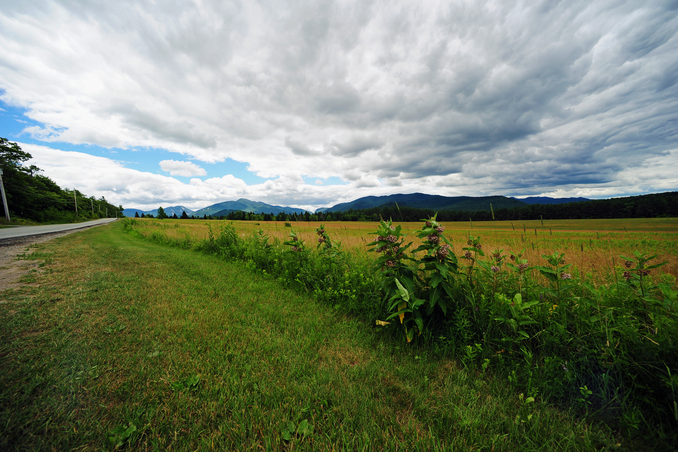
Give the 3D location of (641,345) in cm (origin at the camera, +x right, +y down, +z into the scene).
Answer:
(282, 111, 208)

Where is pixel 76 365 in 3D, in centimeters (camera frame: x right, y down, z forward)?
(-270, 143, 229)

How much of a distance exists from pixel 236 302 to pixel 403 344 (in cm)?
304

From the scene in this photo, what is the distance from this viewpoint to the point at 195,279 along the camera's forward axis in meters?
5.46

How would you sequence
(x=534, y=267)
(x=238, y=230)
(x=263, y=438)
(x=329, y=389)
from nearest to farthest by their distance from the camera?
(x=263, y=438), (x=329, y=389), (x=534, y=267), (x=238, y=230)

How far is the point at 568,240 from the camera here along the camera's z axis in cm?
1488

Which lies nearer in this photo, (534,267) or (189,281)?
(534,267)

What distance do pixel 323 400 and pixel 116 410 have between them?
1723mm

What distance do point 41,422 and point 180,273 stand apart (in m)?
4.64

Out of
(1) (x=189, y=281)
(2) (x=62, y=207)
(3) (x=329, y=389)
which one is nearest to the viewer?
(3) (x=329, y=389)

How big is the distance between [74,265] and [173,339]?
600cm

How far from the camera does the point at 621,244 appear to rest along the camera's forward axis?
39.5 ft

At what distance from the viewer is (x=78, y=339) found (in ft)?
8.99

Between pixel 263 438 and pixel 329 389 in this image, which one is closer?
pixel 263 438

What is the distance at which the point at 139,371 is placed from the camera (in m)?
2.30

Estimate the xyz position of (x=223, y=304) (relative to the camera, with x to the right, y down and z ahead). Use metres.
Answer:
(-2.12, 1.43, 4.10)

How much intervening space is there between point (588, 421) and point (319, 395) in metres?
2.42

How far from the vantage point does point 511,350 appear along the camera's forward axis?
104 inches

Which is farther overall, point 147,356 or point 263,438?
point 147,356

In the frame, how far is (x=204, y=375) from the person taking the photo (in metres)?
2.35

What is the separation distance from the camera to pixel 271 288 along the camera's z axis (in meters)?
5.08

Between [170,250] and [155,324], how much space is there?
27.1 ft

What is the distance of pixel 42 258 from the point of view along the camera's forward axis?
264 inches
